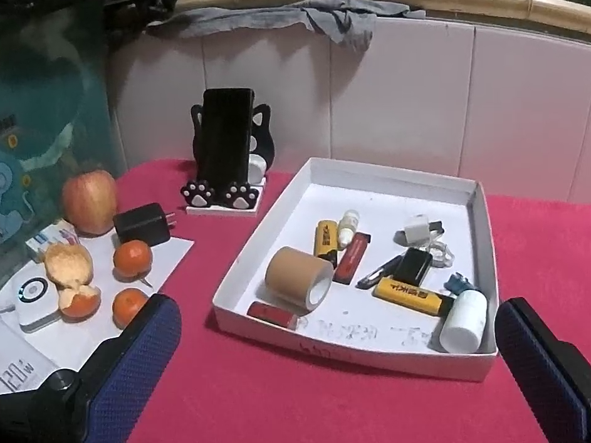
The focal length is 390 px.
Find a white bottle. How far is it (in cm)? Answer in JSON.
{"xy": [463, 320], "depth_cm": 31.0}
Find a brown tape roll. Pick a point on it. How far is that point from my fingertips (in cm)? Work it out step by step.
Where the fingertips would meet: at (335, 298), depth ≈ 13.1 cm
Brown tape roll: at (297, 277), depth ≈ 35.0 cm
Ahead = object depth - fingertip depth = 35.0 - 13.1 = 21.9 cm
Right of the fingertips ≈ -3.6 cm
Down from the fingertips ≈ 3.9 cm
Total distance = √(ahead² + right² + down²) = √(21.9² + (-3.6)² + 3.9²) = 22.5 cm
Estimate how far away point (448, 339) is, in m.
0.31
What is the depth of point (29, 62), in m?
0.35
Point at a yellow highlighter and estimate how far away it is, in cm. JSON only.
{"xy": [410, 293], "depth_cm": 37.2}
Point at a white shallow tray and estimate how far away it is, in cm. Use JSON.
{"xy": [482, 226], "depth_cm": 45.5}
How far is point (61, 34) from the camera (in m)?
0.40
